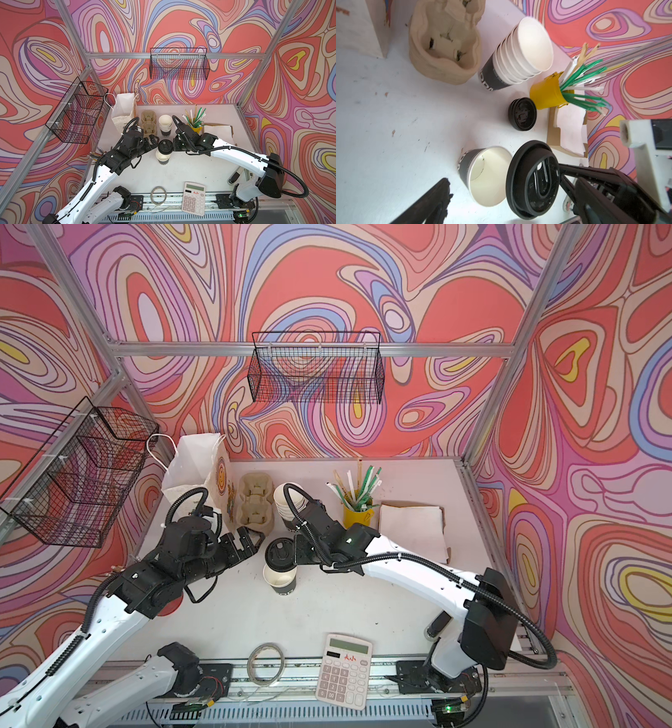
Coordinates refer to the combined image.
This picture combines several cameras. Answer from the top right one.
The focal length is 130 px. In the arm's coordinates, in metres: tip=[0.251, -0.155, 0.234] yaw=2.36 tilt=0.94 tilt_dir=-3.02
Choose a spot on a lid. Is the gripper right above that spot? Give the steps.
Lid: at (532, 179)
Going straight down, the gripper lands at: (440, 159)
Offset right in the picture ~ 0.054 m
Offset up in the picture ~ -0.009 m
Picture right, in the arm's axes = (cos(yaw), sin(yaw)) = (cos(2.36), sin(2.36)) = (-0.710, 0.704)
Picture up, in the arm's axes = (-sin(yaw), cos(yaw)) = (-0.704, -0.710)
Move = offset right * picture right + offset up * picture up = 0.054 * (-0.710, 0.704) + (-0.009) * (-0.704, -0.710) = (-0.032, 0.044) m
Goal = tip + move = (0.251, -0.155) + (-0.032, 0.044) = (0.219, -0.111) m
Length of the move = sqrt((-0.032)**2 + 0.044**2) = 0.054 m
Lined up (within 0.02 m)? 0.054 >= 0.02, so no
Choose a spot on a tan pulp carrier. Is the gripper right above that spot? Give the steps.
Tan pulp carrier: at (444, 47)
Going straight down, the gripper lands at: (440, 159)
Offset right in the picture ~ -0.026 m (as if seen from straight overhead; perspective puts the point's pixel right of the landing spot)
Offset up in the picture ~ 0.195 m
Picture right, in the arm's axes = (cos(yaw), sin(yaw)) = (cos(2.36), sin(2.36)) = (-0.710, 0.704)
Picture up, in the arm's axes = (-sin(yaw), cos(yaw)) = (-0.704, -0.710)
Move = offset right * picture right + offset up * picture up = -0.026 * (-0.710, 0.704) + 0.195 * (-0.704, -0.710) = (-0.119, -0.157) m
Goal = tip + move = (0.251, -0.155) + (-0.119, -0.157) = (0.132, -0.312) m
Length of the move = sqrt((-0.119)**2 + (-0.157)**2) = 0.197 m
Lined up (within 0.02 m)? 0.197 >= 0.02, so no
